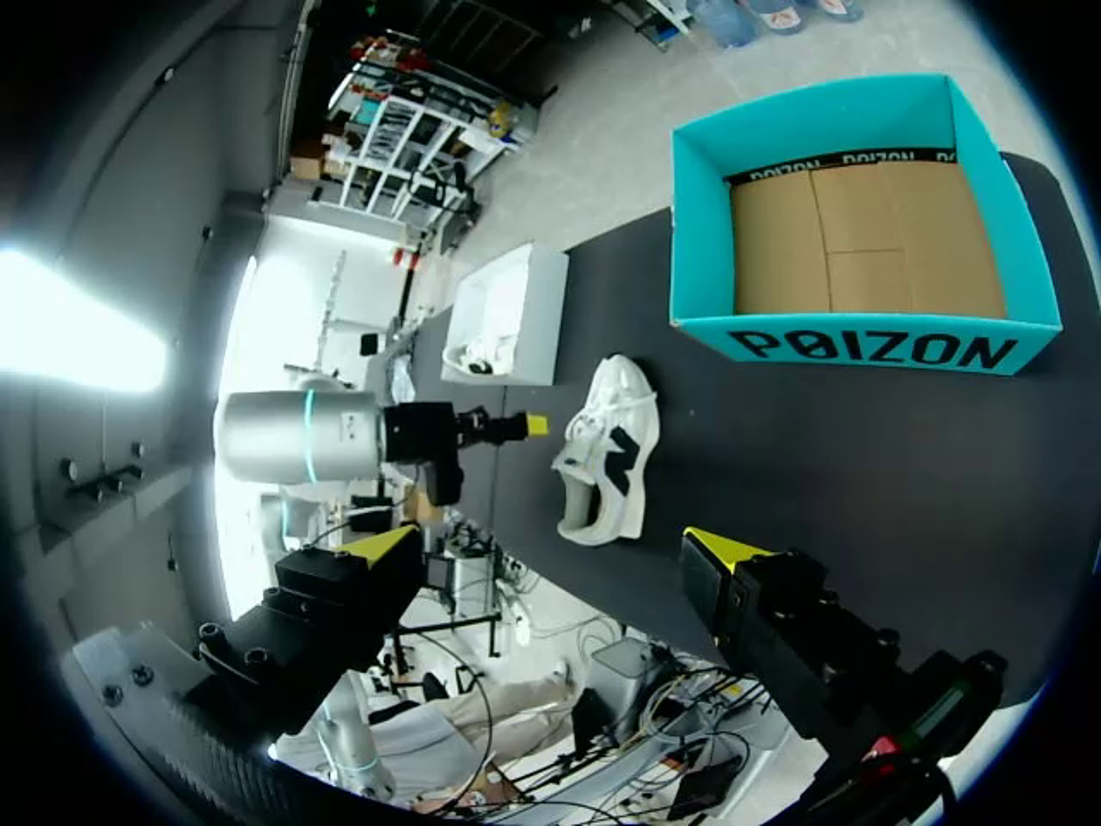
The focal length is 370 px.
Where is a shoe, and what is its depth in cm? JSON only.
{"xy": [613, 434], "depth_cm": 50.5}
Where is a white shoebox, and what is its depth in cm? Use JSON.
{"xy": [499, 302], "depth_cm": 94.1}
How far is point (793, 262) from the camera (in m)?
0.366
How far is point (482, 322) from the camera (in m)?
1.003
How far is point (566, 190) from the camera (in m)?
2.225
